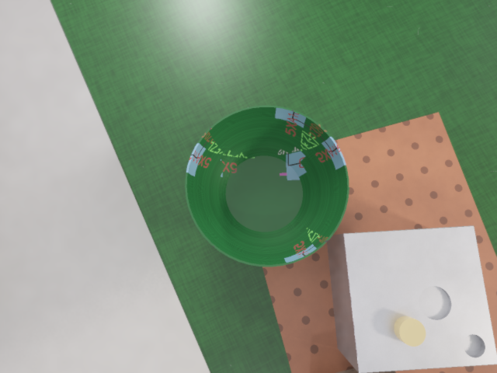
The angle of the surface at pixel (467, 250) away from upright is 90°.
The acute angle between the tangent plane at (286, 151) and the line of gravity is 40°.
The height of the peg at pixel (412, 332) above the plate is 1.1 cm.
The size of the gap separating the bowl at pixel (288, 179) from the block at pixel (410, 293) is 0.6 cm.
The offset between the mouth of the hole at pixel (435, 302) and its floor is 0.4 cm.
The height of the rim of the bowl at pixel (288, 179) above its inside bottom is 6.7 cm.
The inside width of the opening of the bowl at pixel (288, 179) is 16.1 cm.
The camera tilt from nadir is 10°.
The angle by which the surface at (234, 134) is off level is 63°.
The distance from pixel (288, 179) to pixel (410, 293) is 17.6 cm.
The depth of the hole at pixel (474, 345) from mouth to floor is 0.6 cm.
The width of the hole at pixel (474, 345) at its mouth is 2.0 cm.
